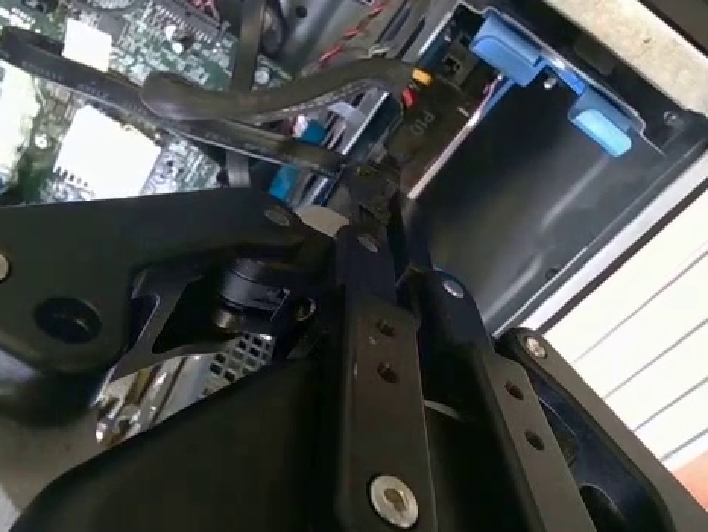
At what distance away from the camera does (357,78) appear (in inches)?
5.67

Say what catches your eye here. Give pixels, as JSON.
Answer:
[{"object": "black cable", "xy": [252, 101]}]

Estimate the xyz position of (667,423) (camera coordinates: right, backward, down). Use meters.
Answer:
(0.221, -0.426, 0.111)

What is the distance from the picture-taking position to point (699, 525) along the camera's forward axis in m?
0.087

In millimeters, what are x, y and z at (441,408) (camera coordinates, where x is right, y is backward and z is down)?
(13, -94, 22)

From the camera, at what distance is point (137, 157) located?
0.309m

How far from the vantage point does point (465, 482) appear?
0.268 ft

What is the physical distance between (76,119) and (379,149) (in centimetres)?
20.5

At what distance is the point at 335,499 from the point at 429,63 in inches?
4.43

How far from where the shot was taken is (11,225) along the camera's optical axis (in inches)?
3.05

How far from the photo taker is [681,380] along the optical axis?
1.318ft

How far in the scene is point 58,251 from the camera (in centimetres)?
7.8

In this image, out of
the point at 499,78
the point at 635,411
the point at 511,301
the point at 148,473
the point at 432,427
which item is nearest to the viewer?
the point at 148,473

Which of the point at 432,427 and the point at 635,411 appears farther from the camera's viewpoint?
the point at 635,411

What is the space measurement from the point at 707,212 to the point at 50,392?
13.89 inches

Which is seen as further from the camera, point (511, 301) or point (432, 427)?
point (511, 301)

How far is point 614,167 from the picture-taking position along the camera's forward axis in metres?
0.177
